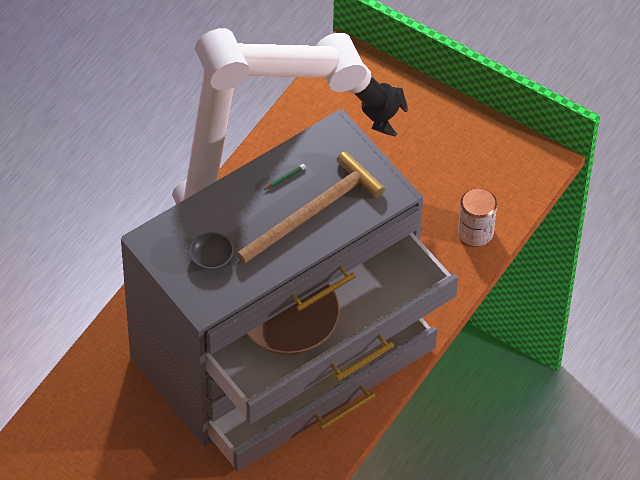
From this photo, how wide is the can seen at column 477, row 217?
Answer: 0.2 ft
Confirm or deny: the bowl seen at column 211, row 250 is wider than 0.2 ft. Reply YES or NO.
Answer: YES
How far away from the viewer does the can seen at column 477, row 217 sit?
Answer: 18.8 ft
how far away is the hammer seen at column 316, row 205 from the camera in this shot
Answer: 17.5 ft
